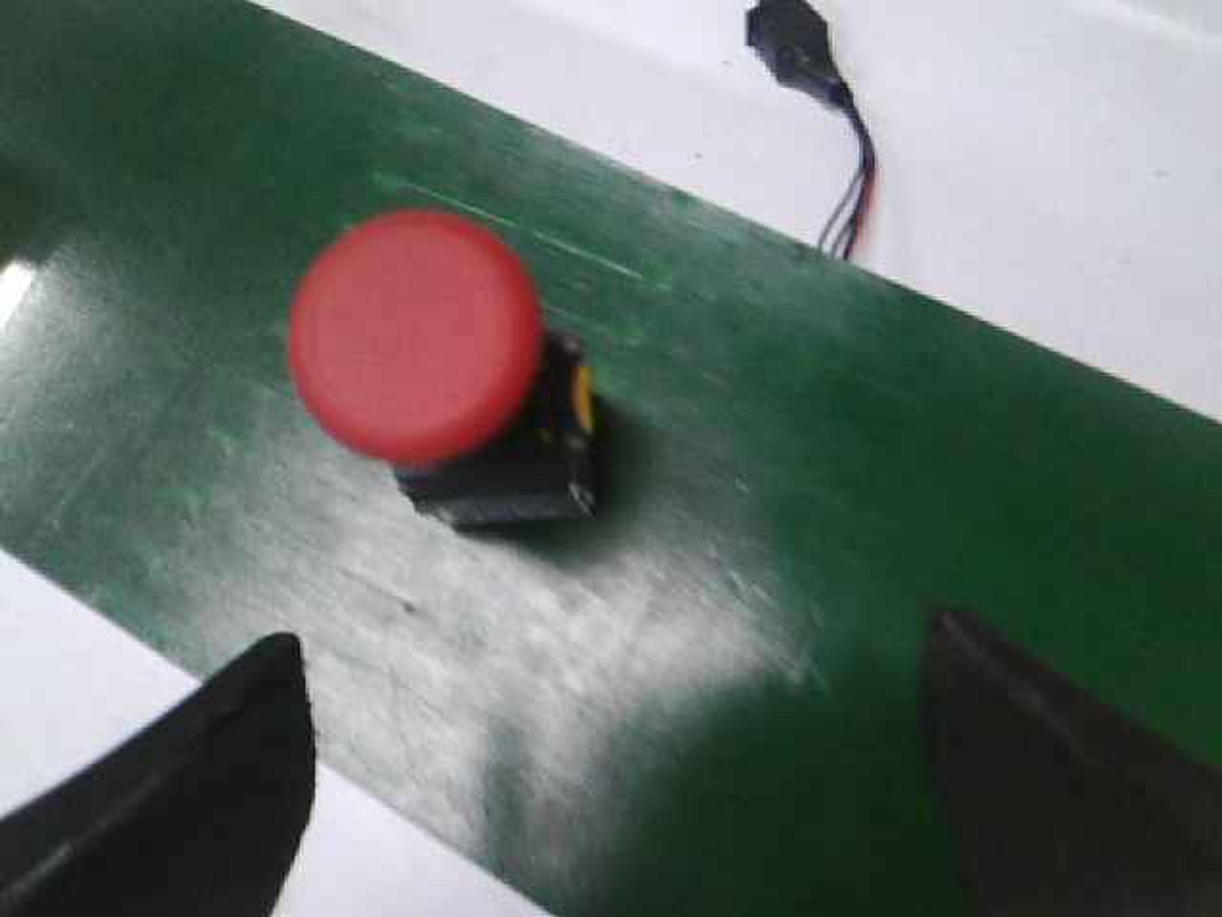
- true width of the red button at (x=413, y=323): 4 cm.
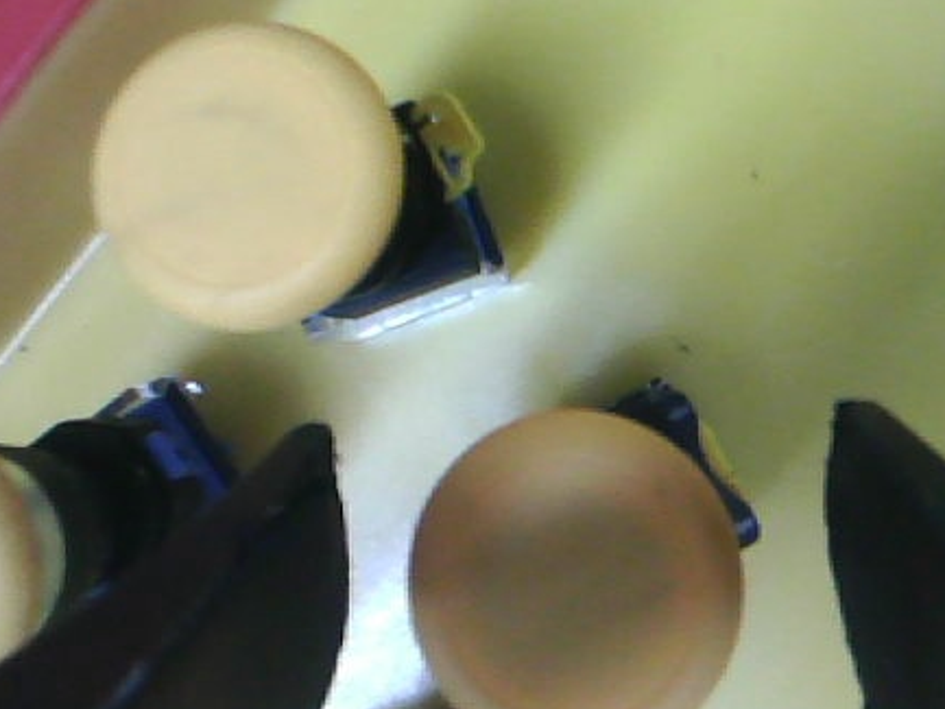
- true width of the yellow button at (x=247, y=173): 4 cm.
